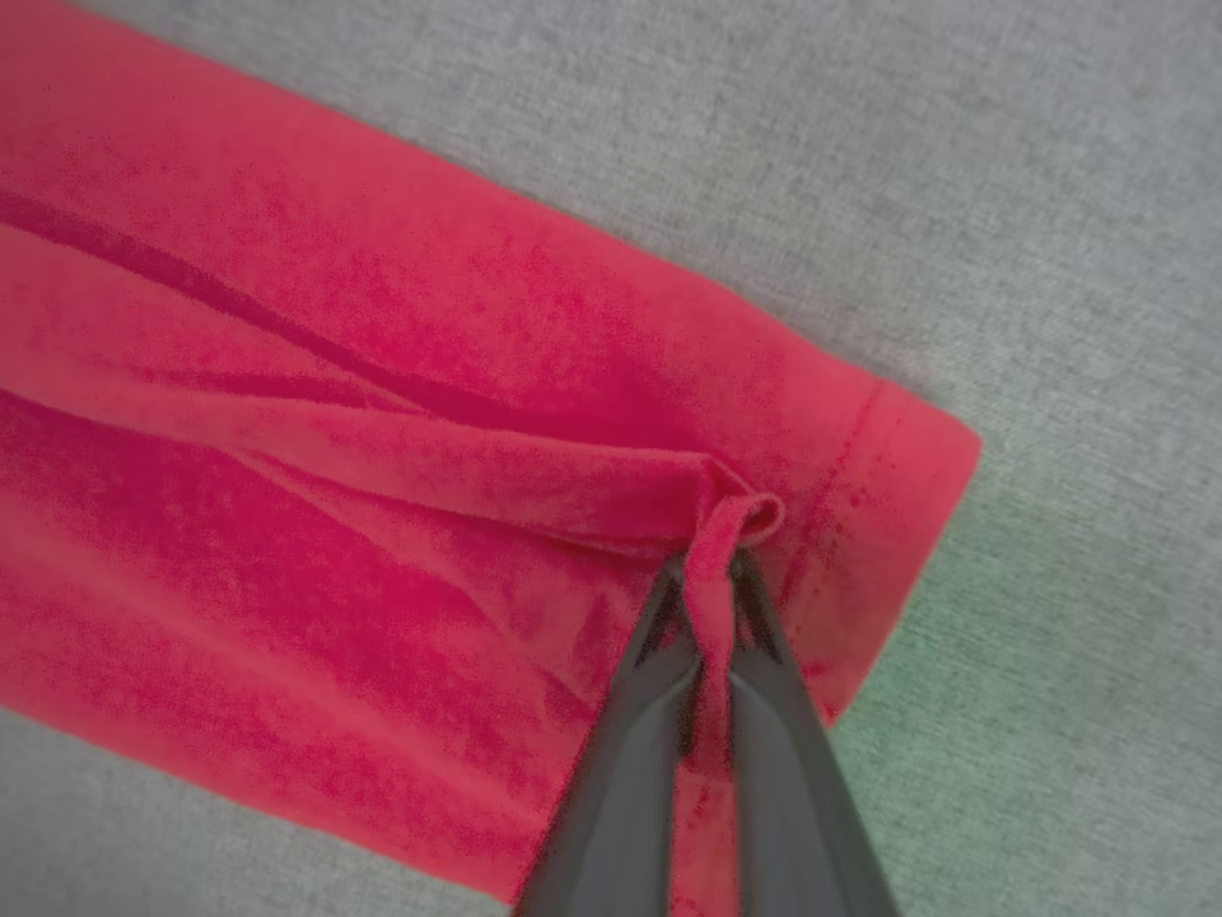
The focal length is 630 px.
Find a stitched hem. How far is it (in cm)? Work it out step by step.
Pixel: (858, 473)
Edges: (806, 524), (915, 581)
Size in the image = √((915 - 806)² + (581 - 524)²) = 123 px
Actual size ≈ 2.2 cm
Depth = focal length · actual size / size in the image = 630 · 2.2 / 123 = 11.3 cm
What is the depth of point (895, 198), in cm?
11.1
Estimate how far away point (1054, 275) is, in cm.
11.2
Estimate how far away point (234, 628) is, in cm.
11.2
